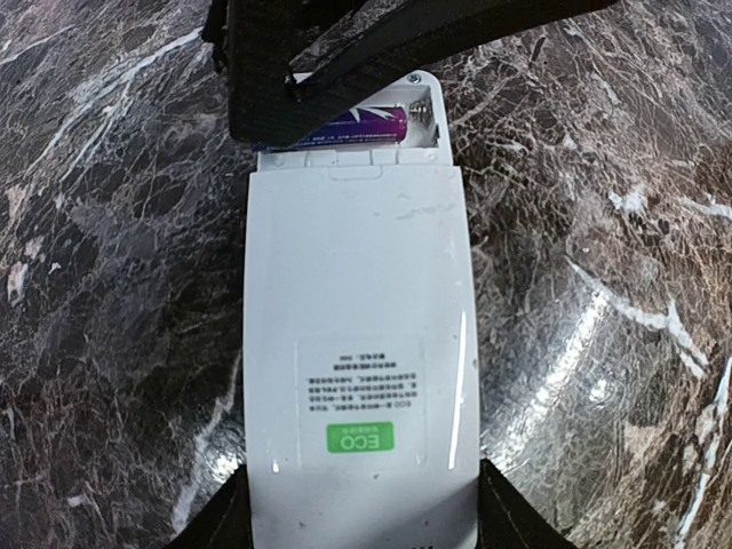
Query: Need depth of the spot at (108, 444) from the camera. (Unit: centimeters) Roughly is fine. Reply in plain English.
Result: Estimated at 10 centimeters.
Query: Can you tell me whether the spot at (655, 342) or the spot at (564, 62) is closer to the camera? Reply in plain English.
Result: The spot at (655, 342) is closer to the camera.
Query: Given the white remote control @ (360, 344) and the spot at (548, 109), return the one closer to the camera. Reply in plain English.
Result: The closer one is the white remote control @ (360, 344).
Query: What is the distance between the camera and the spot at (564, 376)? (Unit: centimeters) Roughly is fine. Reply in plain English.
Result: I'd say 10 centimeters.
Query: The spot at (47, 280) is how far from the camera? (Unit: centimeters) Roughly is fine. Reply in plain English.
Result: It's roughly 11 centimeters from the lens.
